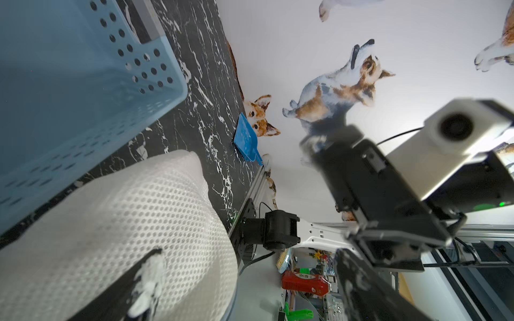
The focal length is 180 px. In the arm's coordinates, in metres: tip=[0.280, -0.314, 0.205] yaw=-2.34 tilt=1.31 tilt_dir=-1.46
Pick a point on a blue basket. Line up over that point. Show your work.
Blue basket: at (77, 107)
Spot straight below the gripper: (57, 247)
Offset right in the image ≈ -0.022 m (measured parallel to the ground, though from here the point appears right of the landing spot)
Offset up in the image ≈ 0.126 m
Image right, in the arm's axes = (cos(yaw), sin(yaw)) = (cos(-2.34), sin(-2.34)) = (-0.696, -0.718)
Image up, in the arm's axes = (-sin(yaw), cos(yaw)) = (0.718, -0.696)
Move = offset right × image right + offset up × image up = -0.022 × (-0.696, -0.718) + 0.126 × (0.718, -0.696) = (0.106, -0.072) m
New position = tip + move = (0.280, -0.314) + (0.106, -0.072) = (0.386, -0.386) m
Length of the move = √(0.106² + (-0.072)²) = 0.128 m
Already lined up (within 0.02 m)? 0.128 ≥ 0.02, so no
